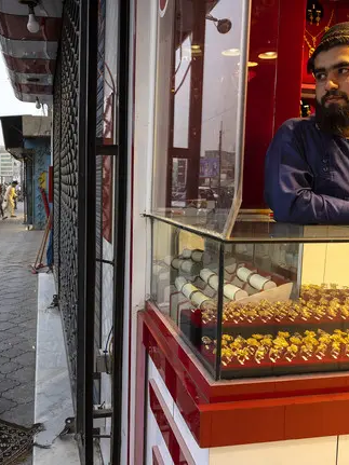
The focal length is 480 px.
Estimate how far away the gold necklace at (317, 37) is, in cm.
236.4
